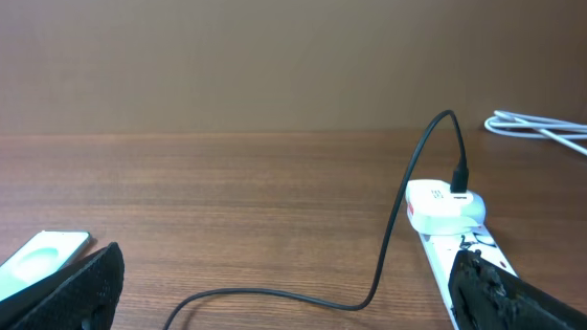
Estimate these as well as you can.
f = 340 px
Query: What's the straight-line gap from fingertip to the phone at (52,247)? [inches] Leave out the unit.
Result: 15.0
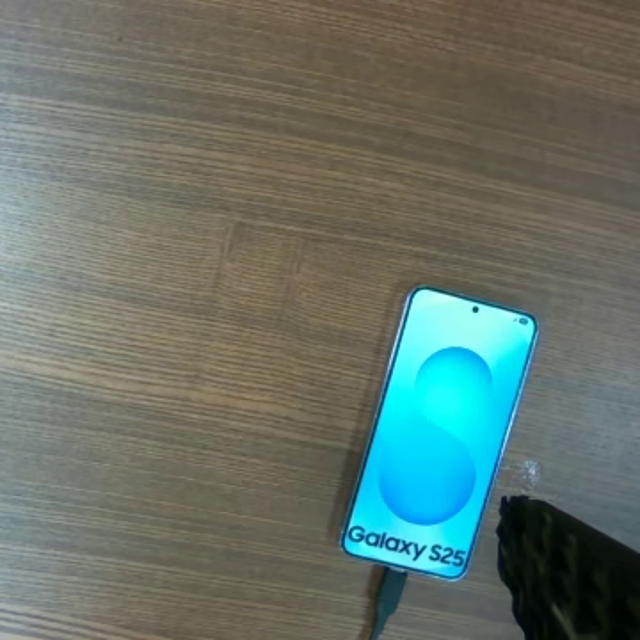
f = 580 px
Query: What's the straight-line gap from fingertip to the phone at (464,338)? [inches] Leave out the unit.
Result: 9.2
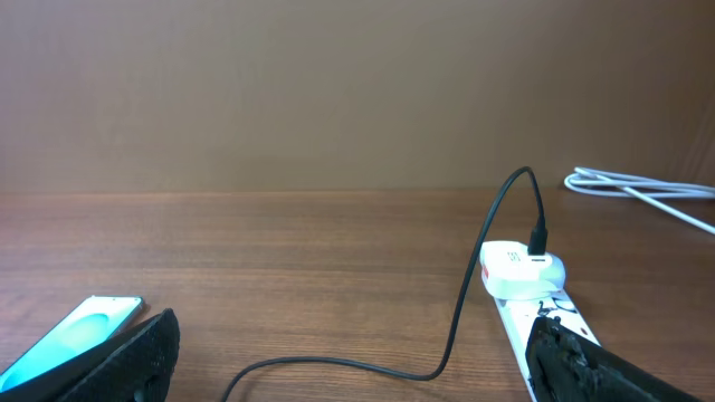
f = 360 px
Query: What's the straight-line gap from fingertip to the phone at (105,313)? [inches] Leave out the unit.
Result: 15.0
